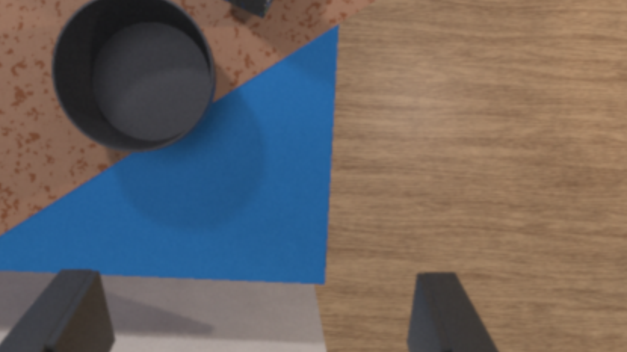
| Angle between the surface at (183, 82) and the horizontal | 0° |
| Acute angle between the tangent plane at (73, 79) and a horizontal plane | 80° |
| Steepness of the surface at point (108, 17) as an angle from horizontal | 78° |
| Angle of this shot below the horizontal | 86° |
